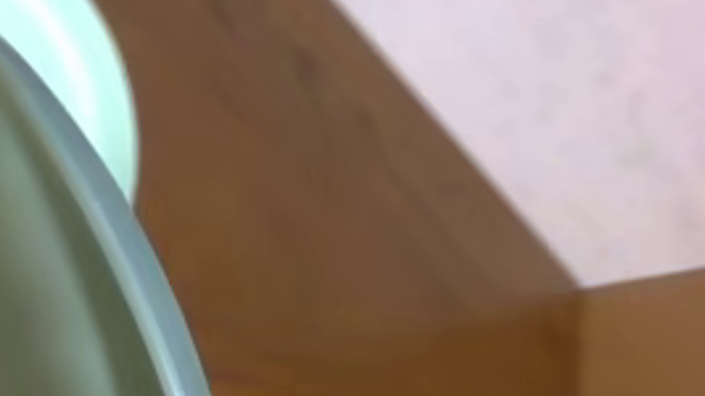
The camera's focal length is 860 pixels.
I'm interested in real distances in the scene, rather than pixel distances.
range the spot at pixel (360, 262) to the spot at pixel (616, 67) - 25 cm
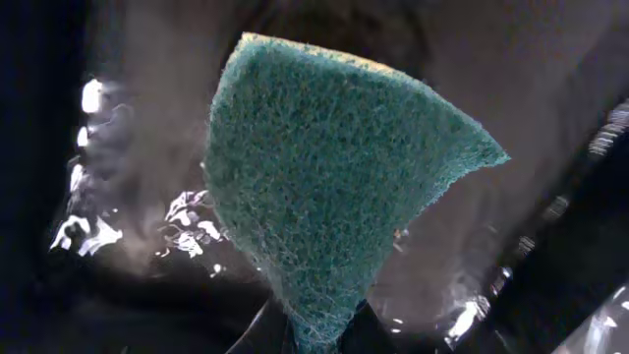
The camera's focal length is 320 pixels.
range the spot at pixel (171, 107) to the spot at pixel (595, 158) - 15 cm
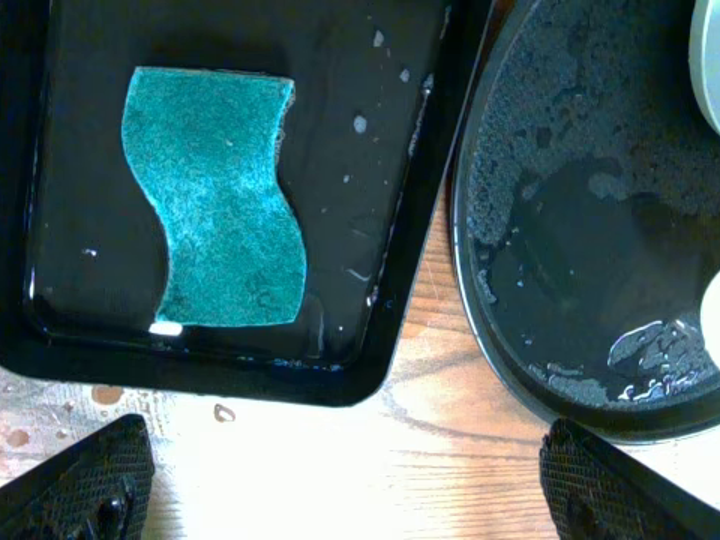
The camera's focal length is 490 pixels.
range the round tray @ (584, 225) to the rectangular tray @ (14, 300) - 31 cm
